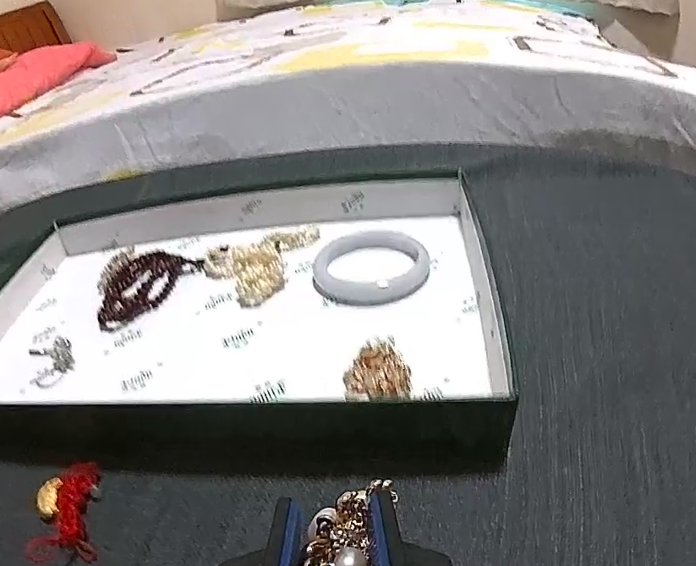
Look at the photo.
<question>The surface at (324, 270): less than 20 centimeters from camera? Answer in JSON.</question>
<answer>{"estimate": false}</answer>
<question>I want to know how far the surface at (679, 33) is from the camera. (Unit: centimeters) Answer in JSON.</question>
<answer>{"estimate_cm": 150.1}</answer>
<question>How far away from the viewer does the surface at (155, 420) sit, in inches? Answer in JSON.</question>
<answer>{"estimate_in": 7.6}</answer>
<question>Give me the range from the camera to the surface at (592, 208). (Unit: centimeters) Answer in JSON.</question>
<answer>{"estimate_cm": 37.9}</answer>
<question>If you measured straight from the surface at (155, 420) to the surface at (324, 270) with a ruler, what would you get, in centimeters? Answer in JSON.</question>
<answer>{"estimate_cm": 13.9}</answer>
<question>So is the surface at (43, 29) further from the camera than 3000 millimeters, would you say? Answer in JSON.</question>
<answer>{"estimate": false}</answer>
